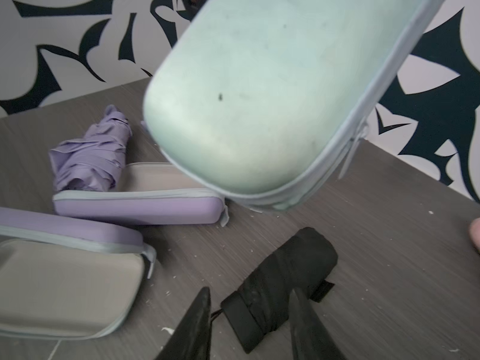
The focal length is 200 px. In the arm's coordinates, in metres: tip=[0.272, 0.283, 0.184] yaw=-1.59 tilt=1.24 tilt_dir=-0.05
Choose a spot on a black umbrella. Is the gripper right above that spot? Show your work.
Black umbrella: at (279, 281)
Spot straight below the gripper: (242, 345)
Error right in the image ≈ 0.038 m
Error up in the image ≈ 0.056 m
Image right, in the arm's axes = (cos(yaw), sin(yaw)) = (cos(-1.59), sin(-1.59)) = (-0.019, -1.000)
Image up, in the arm's axes = (-sin(yaw), cos(yaw)) = (1.000, -0.019)
Move = error right · image right + error up · image up = 0.038 · (-0.019, -1.000) + 0.056 · (1.000, -0.019) = (0.055, -0.039) m
New position = tip + move = (0.272, 0.283) + (0.055, -0.039) = (0.327, 0.244) m
Distance to move = √(0.055² + (-0.039)²) = 0.067 m
Lined up (within 0.02 m)? 0.067 ≥ 0.02, so no
